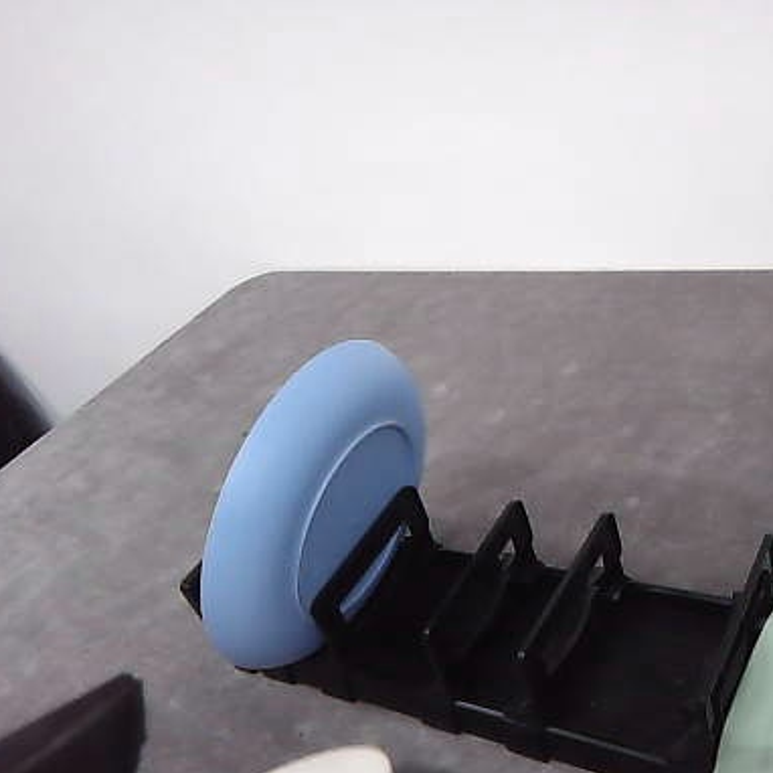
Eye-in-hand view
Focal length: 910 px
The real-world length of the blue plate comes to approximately 18.6 centimeters.
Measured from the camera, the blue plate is 46.8 centimeters away.
